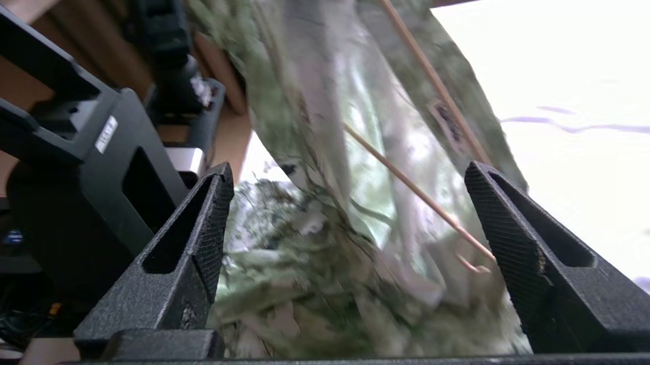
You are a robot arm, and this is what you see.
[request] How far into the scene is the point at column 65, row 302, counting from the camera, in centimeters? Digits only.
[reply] 42.0
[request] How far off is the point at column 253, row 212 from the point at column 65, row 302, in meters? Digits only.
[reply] 0.267
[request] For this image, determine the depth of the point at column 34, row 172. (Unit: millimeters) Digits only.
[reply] 263
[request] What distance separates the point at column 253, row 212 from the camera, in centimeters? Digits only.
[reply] 45.9
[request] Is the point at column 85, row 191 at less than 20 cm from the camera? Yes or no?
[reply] No
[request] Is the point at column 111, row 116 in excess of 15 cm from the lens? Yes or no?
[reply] Yes
